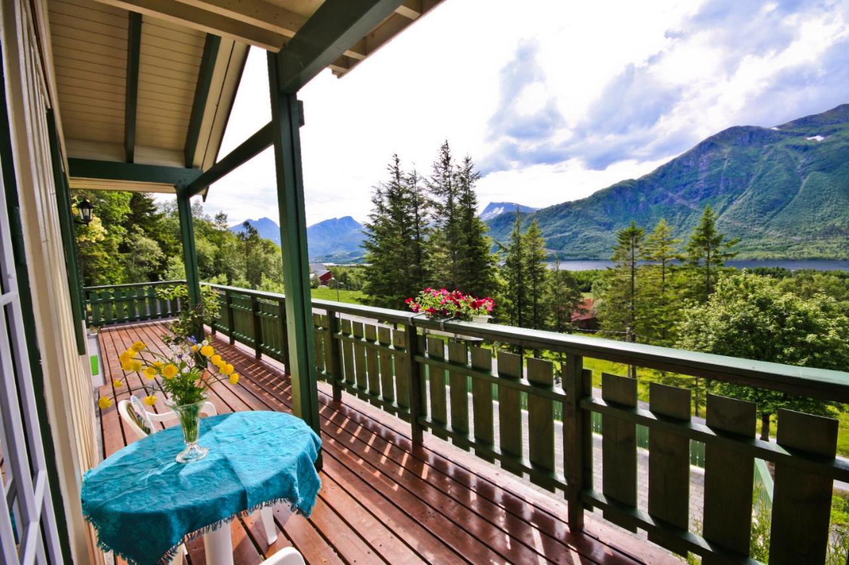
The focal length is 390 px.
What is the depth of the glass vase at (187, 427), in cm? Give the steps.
Edge pixels: (186, 404), (189, 462)
Physical span ≈ 21.2 cm
Span in the image = √((189 − 186)² + (462 − 404)²) = 58 px
Depth = focal length × physical span ÷ span in the image = 390 × 21.2 ÷ 58 = 142.6 cm
